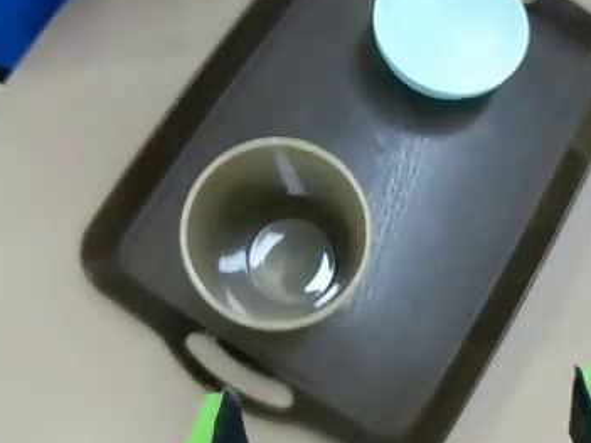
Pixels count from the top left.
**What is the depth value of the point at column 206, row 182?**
28.4 cm.

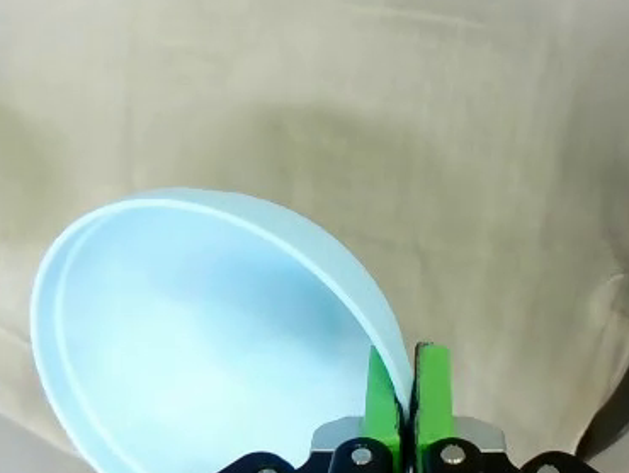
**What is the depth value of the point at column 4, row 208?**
29.1 cm.

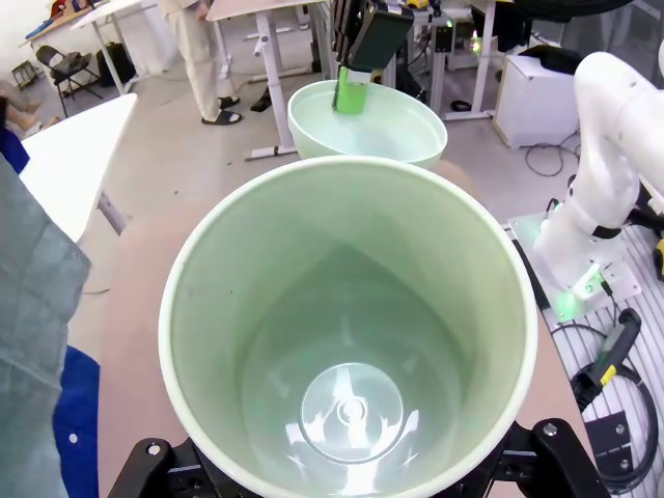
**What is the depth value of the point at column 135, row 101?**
93.3 cm.

